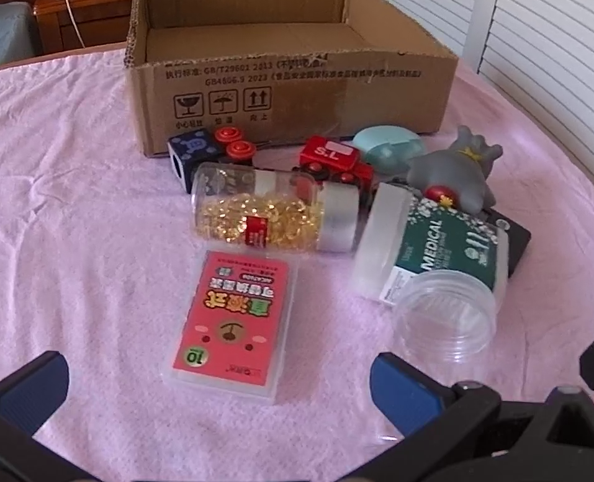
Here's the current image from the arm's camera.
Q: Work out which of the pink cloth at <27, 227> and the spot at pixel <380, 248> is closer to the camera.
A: The spot at pixel <380, 248>.
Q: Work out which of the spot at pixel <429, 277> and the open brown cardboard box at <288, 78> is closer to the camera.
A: The spot at pixel <429, 277>.
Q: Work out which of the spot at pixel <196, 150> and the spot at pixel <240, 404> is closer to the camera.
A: The spot at pixel <240, 404>.
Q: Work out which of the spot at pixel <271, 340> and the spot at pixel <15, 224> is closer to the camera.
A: The spot at pixel <271, 340>.
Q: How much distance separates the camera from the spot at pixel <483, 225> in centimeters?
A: 25.1 centimeters.
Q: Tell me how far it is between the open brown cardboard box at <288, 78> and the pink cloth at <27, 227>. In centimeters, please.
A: 20.5 centimeters.
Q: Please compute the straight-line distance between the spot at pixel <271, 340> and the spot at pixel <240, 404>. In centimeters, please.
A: 3.4 centimeters.
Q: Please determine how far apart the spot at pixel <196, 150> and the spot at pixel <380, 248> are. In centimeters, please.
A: 14.0 centimeters.
